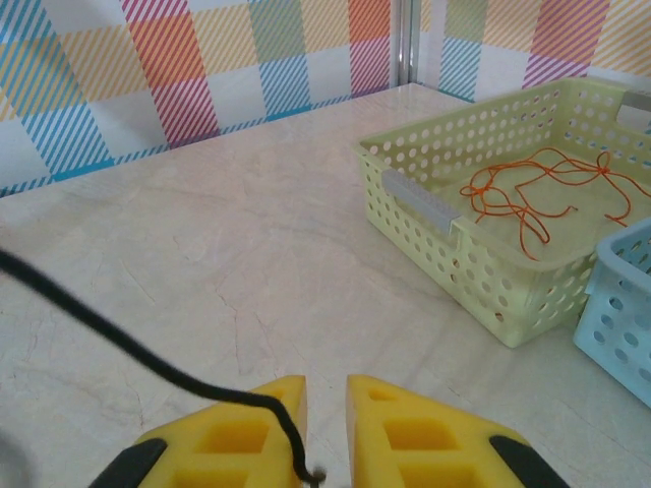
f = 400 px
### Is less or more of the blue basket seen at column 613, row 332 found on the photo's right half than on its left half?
More

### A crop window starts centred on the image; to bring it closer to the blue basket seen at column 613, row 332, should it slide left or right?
Right

